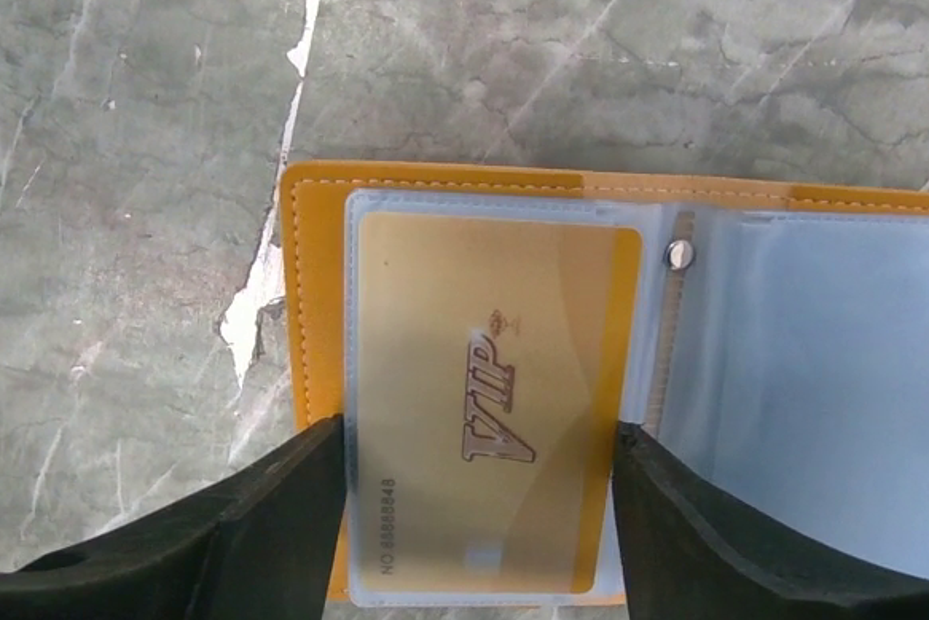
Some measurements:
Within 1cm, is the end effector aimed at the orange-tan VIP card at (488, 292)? no
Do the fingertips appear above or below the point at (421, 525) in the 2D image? above
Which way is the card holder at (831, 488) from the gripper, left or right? right
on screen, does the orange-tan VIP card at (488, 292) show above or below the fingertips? above
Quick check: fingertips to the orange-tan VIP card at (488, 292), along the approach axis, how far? 1.2cm
